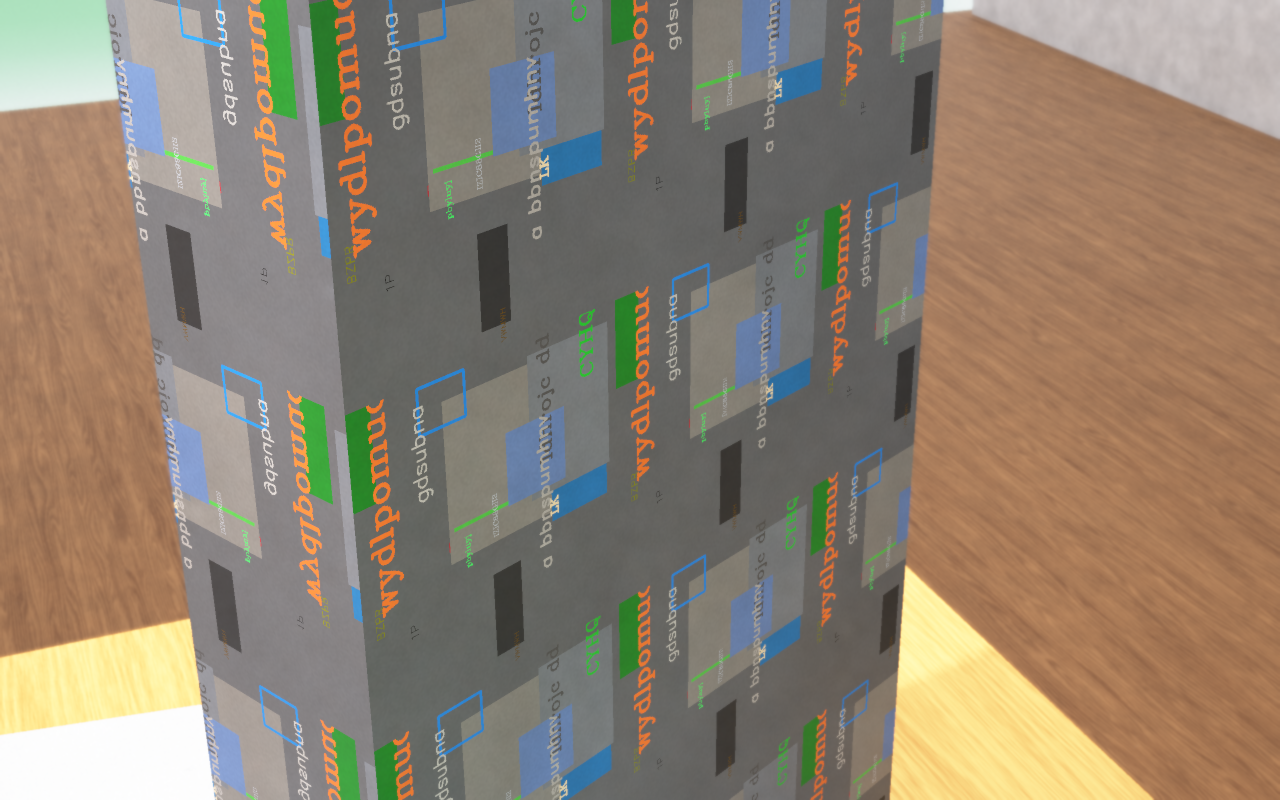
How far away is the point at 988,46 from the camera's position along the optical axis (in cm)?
512.8

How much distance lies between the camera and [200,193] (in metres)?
0.309

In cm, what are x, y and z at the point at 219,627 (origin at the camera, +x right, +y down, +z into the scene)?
(-8.6, 4.6, 35.7)

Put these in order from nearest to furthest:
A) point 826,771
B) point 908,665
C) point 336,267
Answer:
point 336,267, point 826,771, point 908,665

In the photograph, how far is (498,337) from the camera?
32.6 cm

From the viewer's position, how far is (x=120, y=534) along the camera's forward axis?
255.0 cm

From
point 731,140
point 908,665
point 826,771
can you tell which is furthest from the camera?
point 908,665

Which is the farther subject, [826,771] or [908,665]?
[908,665]

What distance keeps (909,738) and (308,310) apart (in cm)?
32.2

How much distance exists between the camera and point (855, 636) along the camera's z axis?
0.465m

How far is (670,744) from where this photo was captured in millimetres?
411

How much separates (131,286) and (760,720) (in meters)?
3.186

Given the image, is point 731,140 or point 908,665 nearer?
point 731,140

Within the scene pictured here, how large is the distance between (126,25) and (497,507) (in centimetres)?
11.2

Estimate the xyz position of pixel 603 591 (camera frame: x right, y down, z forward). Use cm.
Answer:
(-0.8, 4.1, 37.4)

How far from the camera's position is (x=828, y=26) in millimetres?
378

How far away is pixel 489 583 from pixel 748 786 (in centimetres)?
13.1

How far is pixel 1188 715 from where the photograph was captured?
6.992 ft

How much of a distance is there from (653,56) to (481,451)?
8.3 centimetres

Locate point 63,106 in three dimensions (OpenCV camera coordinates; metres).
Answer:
(-1.519, -0.773, 4.609)

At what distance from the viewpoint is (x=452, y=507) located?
1.081 ft

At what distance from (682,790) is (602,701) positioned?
0.049m
